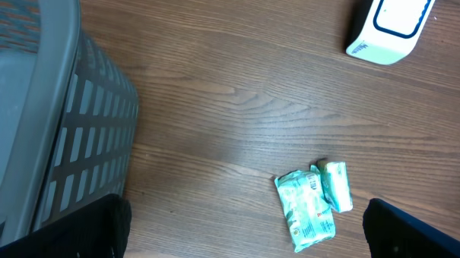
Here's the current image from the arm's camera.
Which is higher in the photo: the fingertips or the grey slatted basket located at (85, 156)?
the grey slatted basket located at (85, 156)

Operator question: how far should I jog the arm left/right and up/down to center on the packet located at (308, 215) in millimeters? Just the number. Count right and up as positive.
[100, -228]

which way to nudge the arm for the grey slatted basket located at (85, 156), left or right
left

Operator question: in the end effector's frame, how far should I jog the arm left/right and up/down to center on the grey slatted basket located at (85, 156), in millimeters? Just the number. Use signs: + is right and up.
[-131, -42]

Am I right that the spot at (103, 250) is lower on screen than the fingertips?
yes

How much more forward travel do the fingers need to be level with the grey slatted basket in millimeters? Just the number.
98

